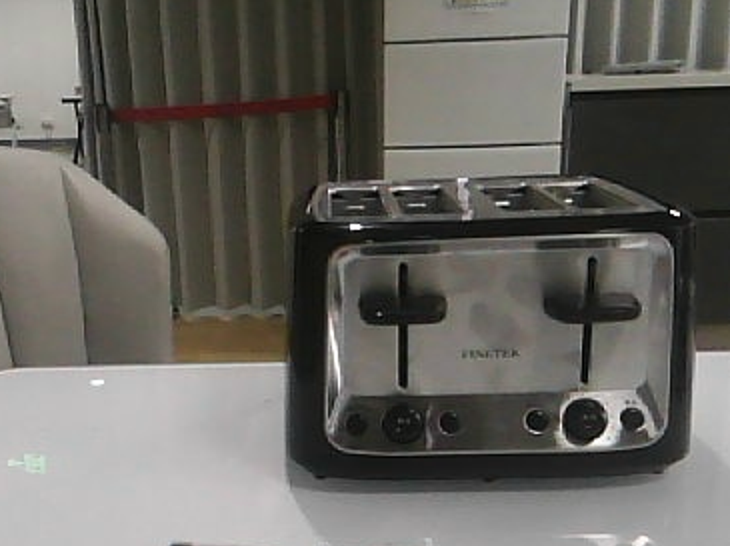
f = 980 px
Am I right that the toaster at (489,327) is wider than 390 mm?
No.
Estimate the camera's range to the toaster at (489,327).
613 mm.
